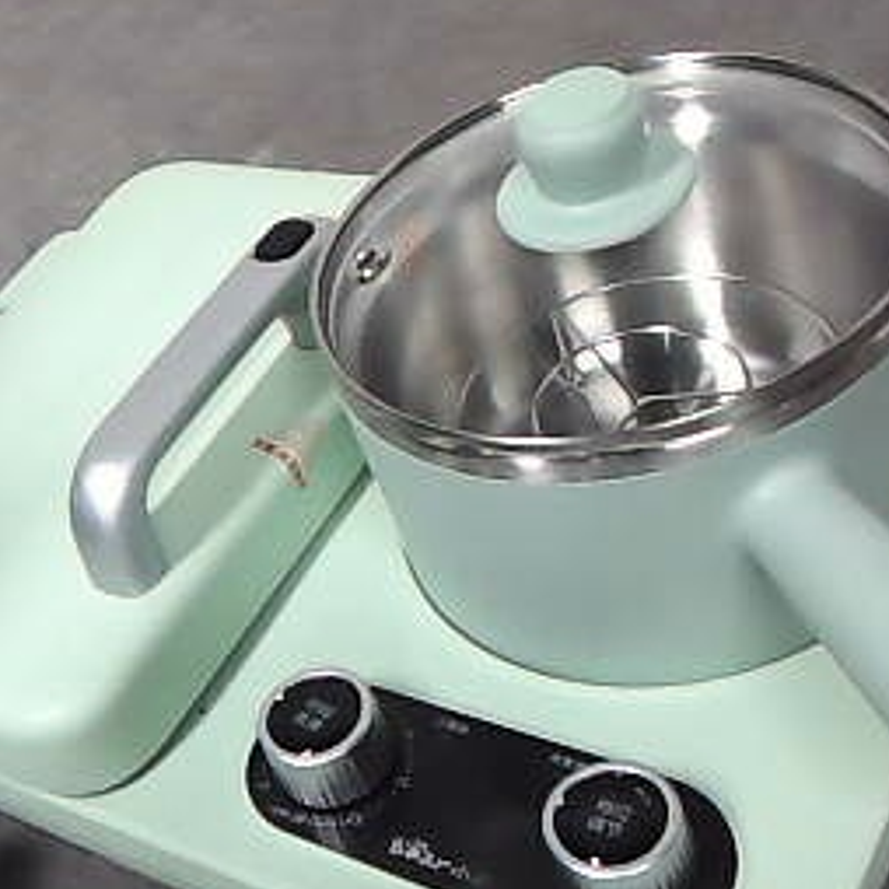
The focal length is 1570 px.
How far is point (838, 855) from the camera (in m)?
0.366
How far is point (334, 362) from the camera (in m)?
0.403
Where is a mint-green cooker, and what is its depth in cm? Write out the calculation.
Location: (624, 320)
Endpoints: (558, 674), (709, 55)
Span in the image = sqrt((709 - 558)^2 + (674 - 55)^2) = 637 px
True span: about 17.3 cm
Depth = focal length * true span / span in the image = 1570 * 17.3 / 637 = 42.6 cm
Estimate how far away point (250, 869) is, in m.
0.420
